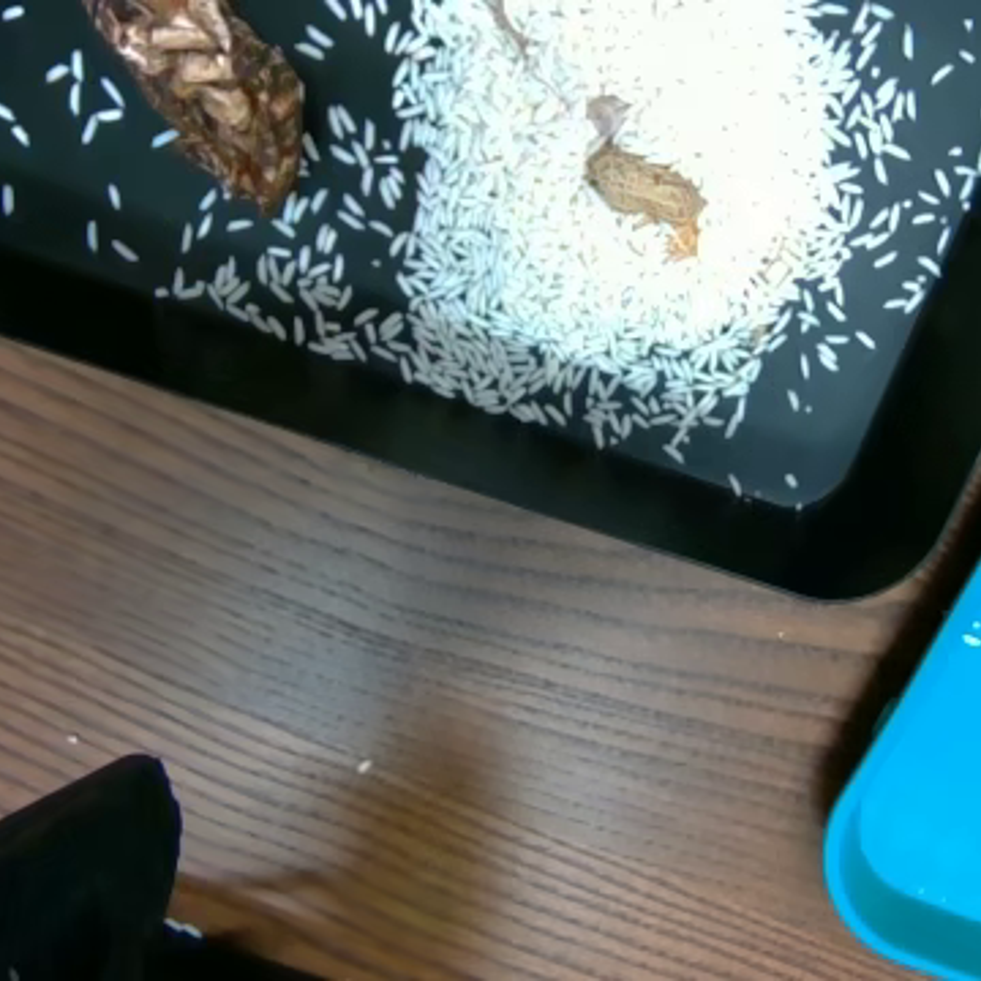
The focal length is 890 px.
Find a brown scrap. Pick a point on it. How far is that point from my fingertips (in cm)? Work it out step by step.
Where the fingertips would meet: pixel (594, 806), depth: about 9.5 cm
Brown scrap: pixel (222, 85), depth: about 18.1 cm
Forward = object depth - fingertip depth = 18.1 - 9.5 = 8.6 cm
Right of the fingertips: about -7.8 cm
Down from the fingertips: about -11.8 cm
Total distance = sqrt(forward^2 + right^2 + down^2) = sqrt(8.6^2 + (-7.8)^2 + (-11.8)^2) = 16.6 cm
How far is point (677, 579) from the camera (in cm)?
25.0
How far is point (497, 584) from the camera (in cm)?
24.9
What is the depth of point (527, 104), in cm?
20.5
